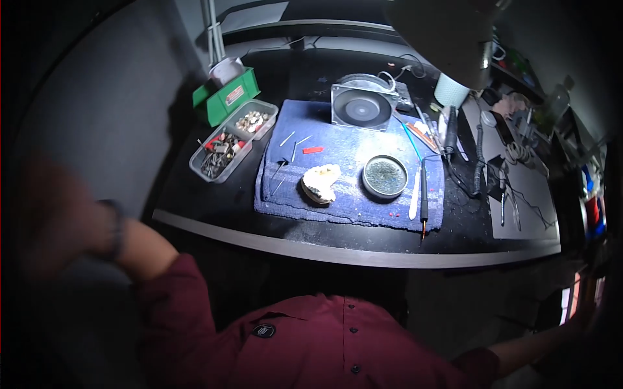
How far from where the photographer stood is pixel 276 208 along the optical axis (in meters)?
0.35

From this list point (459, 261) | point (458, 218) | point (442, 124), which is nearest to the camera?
point (459, 261)

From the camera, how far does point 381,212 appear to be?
0.33 m

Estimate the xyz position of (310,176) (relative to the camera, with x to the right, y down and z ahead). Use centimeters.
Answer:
(-0.8, -2.0, 35.0)

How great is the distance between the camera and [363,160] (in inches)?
14.98

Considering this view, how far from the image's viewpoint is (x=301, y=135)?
41.3 cm

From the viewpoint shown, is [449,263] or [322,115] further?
[322,115]

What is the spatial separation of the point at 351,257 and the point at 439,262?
0.16 m

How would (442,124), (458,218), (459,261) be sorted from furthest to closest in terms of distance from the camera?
(442,124) > (458,218) > (459,261)

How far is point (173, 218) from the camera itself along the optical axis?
0.35 meters

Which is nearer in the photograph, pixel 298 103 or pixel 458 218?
pixel 458 218

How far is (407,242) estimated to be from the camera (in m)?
0.31

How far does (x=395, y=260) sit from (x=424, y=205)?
113mm

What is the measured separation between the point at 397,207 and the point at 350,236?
99mm

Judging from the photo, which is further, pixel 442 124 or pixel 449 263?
pixel 442 124

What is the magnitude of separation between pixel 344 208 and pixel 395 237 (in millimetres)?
102

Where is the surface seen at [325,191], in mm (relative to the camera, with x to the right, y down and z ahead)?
(18, 7, 335)

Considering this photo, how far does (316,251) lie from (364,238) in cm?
8.2

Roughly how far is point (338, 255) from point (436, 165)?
272 mm

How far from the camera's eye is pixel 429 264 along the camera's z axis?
287 mm

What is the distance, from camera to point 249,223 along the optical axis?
34.1 cm

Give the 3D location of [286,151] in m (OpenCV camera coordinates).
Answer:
(-0.057, -0.073, 0.398)

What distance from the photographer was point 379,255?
0.30 metres
